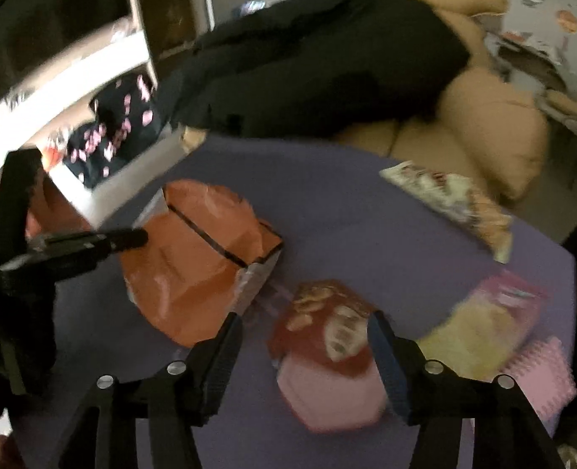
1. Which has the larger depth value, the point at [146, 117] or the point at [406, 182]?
The point at [146, 117]
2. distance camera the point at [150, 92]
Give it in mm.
Roughly 1282 mm
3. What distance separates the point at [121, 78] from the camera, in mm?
Roughly 1146 mm
